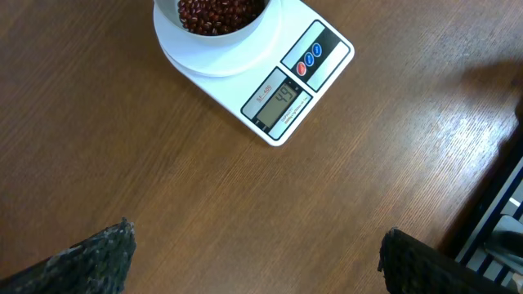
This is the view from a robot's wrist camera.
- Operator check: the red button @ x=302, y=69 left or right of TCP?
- Confirmed: right.
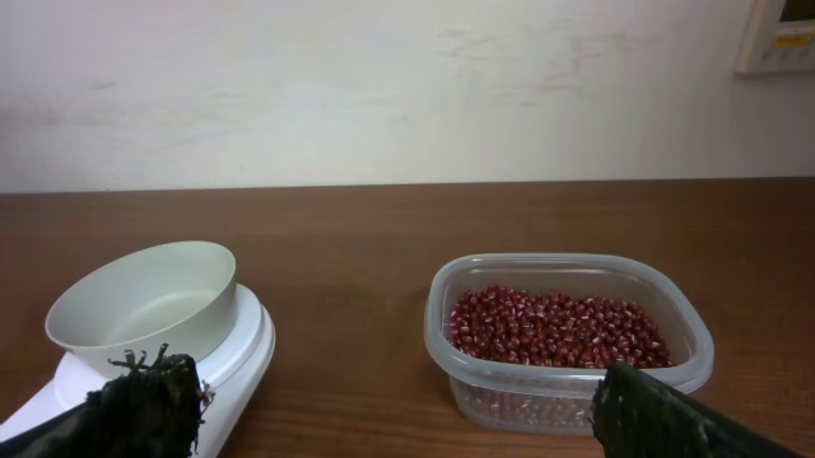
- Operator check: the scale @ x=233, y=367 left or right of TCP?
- Confirmed: left.
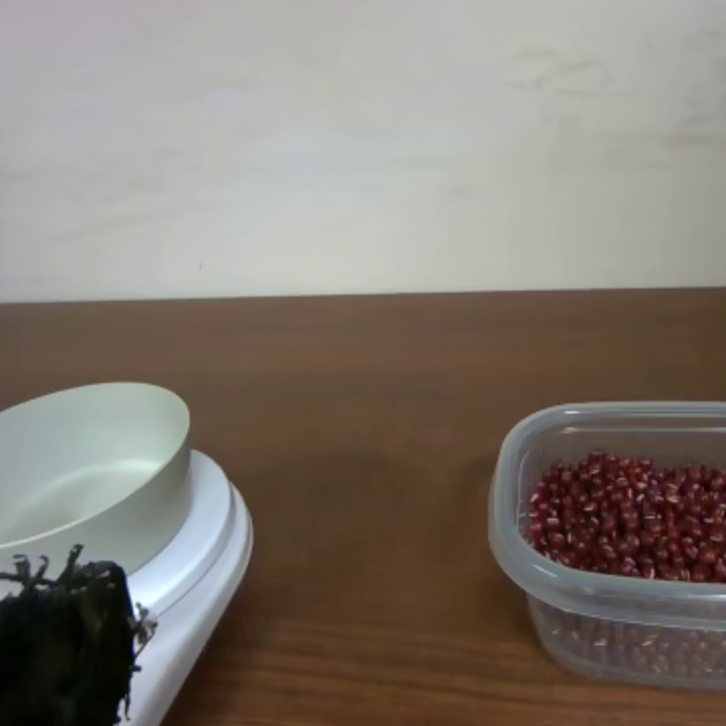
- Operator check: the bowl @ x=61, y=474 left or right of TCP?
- Confirmed: left.
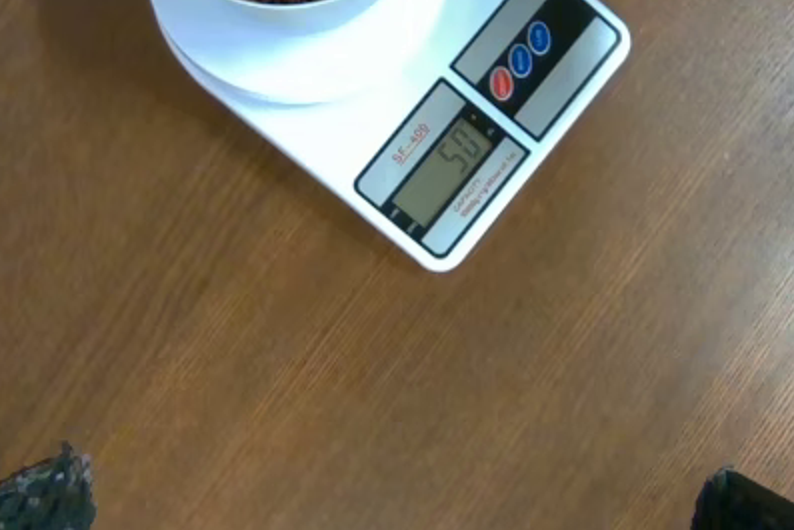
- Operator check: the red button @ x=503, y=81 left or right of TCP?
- Confirmed: right.
